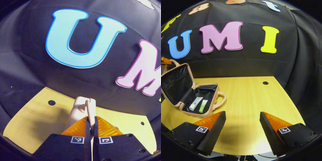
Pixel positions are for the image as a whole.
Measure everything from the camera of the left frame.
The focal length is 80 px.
depth from camera for the point at column 63, row 119
Report lengths in mm.
Answer:
The camera sees the point at column 63, row 119 at a depth of 449 mm.
What is the depth value of the point at column 69, row 82 (mm)?
Answer:
The point at column 69, row 82 is at a depth of 468 mm.
please estimate depth for the point at column 30, row 92
Report lengths in mm.
Answer:
From where the picture was taken, the point at column 30, row 92 is about 604 mm away.
Of the point at column 71, row 60 and the point at column 37, row 61, which is a longer way from the camera?
Answer:
Ranking the point at column 71, row 60 and the point at column 37, row 61 by depth, the farther comes out as the point at column 37, row 61.
The point at column 133, row 131 nearer to the lens than the point at column 146, row 118? Write 1 for yes and 0 for no.
Answer:
1
